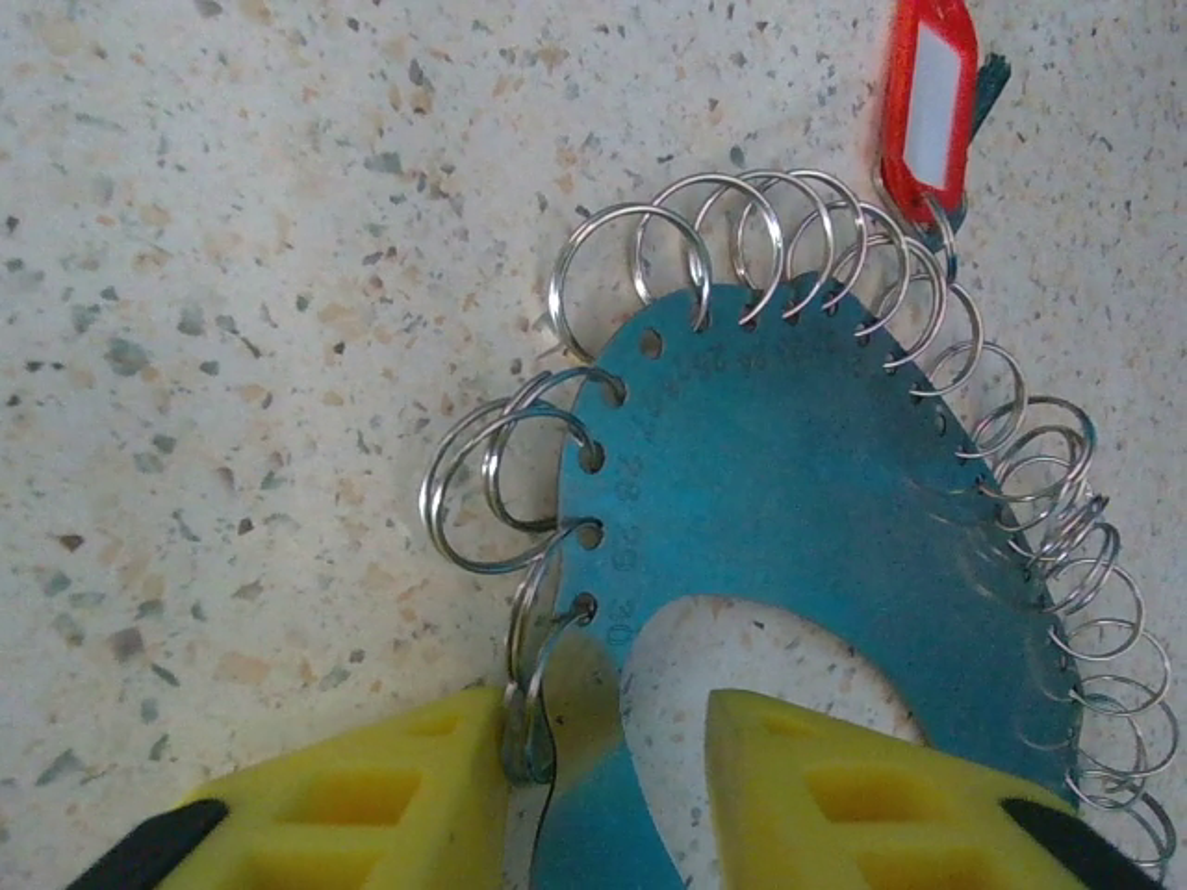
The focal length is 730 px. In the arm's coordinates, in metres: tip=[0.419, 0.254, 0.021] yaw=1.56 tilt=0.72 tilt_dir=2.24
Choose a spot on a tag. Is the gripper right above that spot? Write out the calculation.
Tag: at (930, 110)
Going straight down, the gripper lands at: (582, 707)
Error right in the picture ≈ 0.081 m
Error up in the picture ≈ 0.098 m
Picture right, in the arm's axes = (cos(yaw), sin(yaw)) = (cos(1.56), sin(1.56)) = (0.011, 1.000)
Picture up, in the arm's axes = (-sin(yaw), cos(yaw)) = (-1.000, 0.011)
Move = error right · picture right + error up · picture up = 0.081 · (0.011, 1.000) + 0.098 · (-1.000, 0.011) = (-0.097, 0.082) m
Target = tip + move = (0.419, 0.254) + (-0.097, 0.082) = (0.322, 0.336) m
Distance to move = √((-0.097)² + 0.082²) = 0.127 m
Lined up (within 0.02 m)? 0.127 ≥ 0.02, so no
